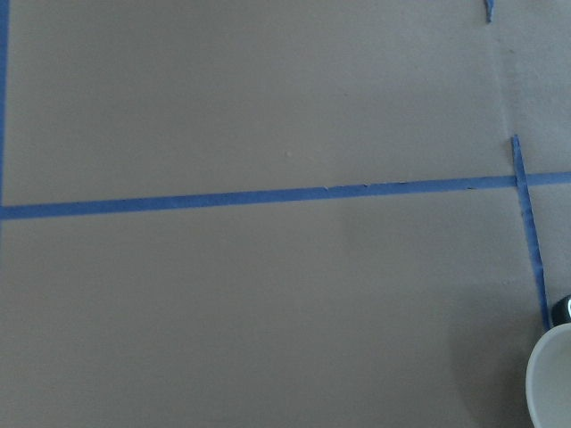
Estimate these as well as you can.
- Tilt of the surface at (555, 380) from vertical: 80 deg
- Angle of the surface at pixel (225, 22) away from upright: 90 deg
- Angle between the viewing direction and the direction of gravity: 13 deg
